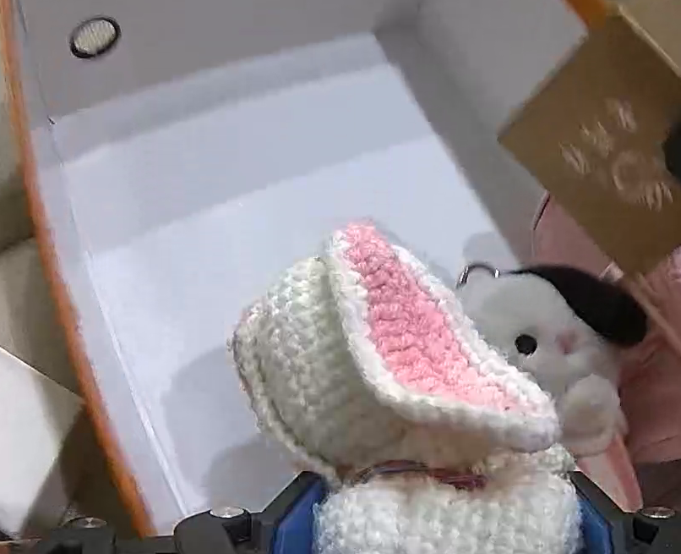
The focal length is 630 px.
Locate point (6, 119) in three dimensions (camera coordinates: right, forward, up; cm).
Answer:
(-17.2, 28.2, 8.2)

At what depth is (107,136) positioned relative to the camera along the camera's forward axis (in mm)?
281

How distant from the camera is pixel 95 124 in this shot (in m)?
0.282

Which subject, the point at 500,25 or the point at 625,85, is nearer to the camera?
the point at 625,85

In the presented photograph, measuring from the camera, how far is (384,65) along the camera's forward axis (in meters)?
0.324

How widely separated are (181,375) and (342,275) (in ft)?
0.461

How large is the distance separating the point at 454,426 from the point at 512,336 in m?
0.092

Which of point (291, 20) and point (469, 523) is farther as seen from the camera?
point (291, 20)

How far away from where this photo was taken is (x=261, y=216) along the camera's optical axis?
277 mm

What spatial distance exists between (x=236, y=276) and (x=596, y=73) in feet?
0.566

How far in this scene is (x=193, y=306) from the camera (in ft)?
0.841

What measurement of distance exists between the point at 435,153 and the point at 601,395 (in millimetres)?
158

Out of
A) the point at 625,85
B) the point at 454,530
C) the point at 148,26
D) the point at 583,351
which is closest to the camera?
the point at 454,530

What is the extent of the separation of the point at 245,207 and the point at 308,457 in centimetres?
17.0

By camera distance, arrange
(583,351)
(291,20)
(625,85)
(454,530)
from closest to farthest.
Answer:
(454,530)
(625,85)
(583,351)
(291,20)

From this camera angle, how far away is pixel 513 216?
0.296m

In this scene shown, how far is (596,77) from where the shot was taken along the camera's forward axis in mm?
134

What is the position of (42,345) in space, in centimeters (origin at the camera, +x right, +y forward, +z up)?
(-12.8, 24.7, -2.6)

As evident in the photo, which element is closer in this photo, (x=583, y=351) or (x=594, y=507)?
(x=594, y=507)

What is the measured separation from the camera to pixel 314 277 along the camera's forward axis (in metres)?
0.131

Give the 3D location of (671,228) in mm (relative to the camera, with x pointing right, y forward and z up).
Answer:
(82, 142, 14)

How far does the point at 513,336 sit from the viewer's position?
19.5cm
